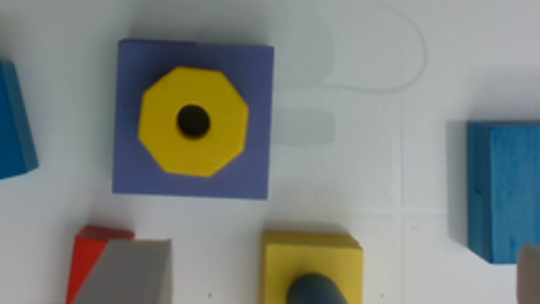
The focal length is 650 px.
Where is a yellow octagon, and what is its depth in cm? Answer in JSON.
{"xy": [195, 117], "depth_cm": 32.1}
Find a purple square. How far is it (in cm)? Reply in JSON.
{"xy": [144, 62], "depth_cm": 33.2}
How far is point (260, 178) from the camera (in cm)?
33.2
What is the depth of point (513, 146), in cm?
32.9
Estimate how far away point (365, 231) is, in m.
0.360
